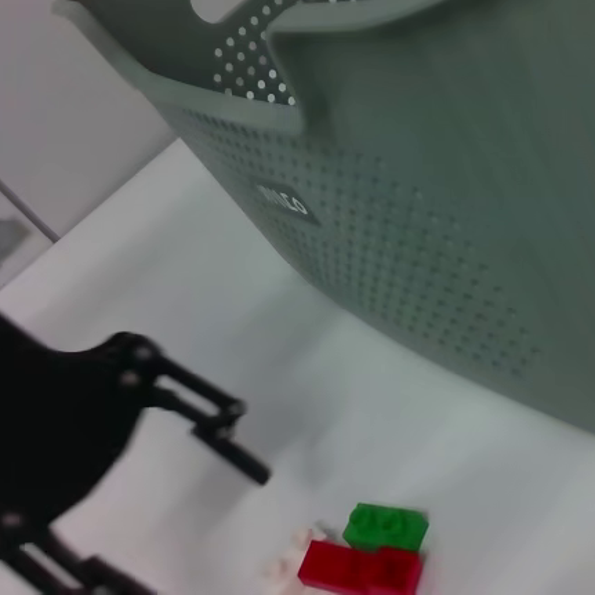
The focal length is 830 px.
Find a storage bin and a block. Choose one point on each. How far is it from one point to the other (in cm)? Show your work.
Storage bin: at (511, 210), depth ≈ 22.1 cm
Block: at (370, 547), depth ≈ 32.9 cm
Gap in the image plane ≈ 13.2 cm
Depth gap = 32.9 − 22.1 = 10.8 cm
Total distance = √(gap in the image plane² + depth gap²) = √(13.2² + 10.8²) = 17.1 cm
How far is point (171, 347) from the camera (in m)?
0.523
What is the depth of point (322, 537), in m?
0.347
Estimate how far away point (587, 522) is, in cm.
30.0
